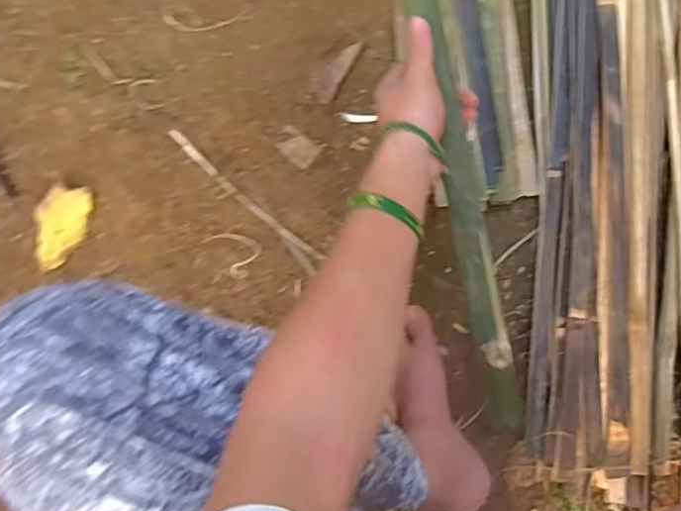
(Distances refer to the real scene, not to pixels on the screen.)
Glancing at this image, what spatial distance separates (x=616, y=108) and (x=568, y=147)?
7.9 centimetres

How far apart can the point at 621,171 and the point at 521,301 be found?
0.662ft

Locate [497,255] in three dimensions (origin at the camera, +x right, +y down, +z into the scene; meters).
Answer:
(0.196, 0.001, 0.725)

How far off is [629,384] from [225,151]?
0.564m

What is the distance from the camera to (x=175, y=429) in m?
0.419

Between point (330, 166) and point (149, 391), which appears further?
point (330, 166)

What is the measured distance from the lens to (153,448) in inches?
16.14

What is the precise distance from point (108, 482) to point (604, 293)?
0.530 m

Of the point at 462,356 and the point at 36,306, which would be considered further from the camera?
the point at 462,356

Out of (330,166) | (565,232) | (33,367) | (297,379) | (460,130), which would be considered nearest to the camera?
(297,379)

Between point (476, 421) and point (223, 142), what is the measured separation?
1.518ft

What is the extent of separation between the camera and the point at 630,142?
0.679 meters

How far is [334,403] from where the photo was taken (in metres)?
0.360

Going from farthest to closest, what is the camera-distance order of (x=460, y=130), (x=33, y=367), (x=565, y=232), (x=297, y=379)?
(x=565, y=232) > (x=460, y=130) > (x=33, y=367) > (x=297, y=379)

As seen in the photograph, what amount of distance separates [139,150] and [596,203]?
55.5 cm

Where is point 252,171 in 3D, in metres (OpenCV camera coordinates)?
(-0.100, -0.104, 0.773)

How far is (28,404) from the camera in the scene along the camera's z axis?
1.312ft

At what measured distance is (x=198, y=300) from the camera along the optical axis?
2.550ft

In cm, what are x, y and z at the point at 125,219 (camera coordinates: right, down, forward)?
(-24.6, -4.5, 79.0)

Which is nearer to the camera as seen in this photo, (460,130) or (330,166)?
(460,130)

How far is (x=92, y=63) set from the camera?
2.653 feet

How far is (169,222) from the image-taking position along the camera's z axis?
2.561 ft

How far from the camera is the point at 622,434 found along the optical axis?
660 millimetres
